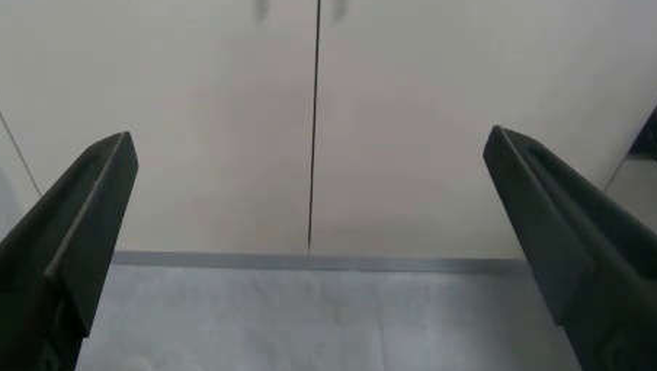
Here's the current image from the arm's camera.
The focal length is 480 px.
**Question:** Say which is more distant from the camera: point (321, 332) or point (348, 79).
**Answer:** Point (321, 332).

**Question:** How far from the camera would you say point (212, 74) is in cm? Round it.
**Answer:** 51 cm.

**Question:** Measure point (545, 6) to point (215, 306), straight line. [cm] Round it.
**Answer:** 65 cm.

**Question:** If you stretched a string from point (212, 74) straight to point (321, 332), how long would it be in cm? Round it.
**Answer:** 47 cm.

**Question:** distance from camera to point (122, 93) in cm? Round it.
**Answer:** 52 cm.

